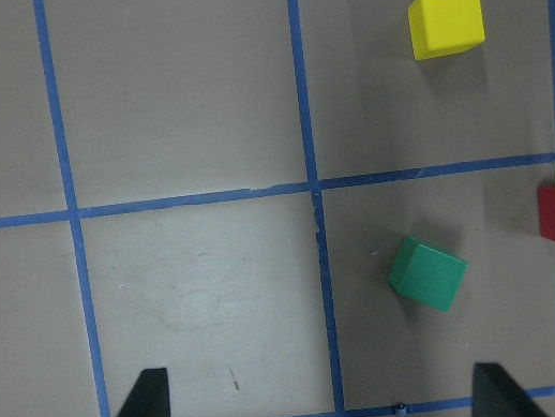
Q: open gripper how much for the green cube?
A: approx. 6.2 cm
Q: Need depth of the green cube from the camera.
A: approx. 45.2 cm
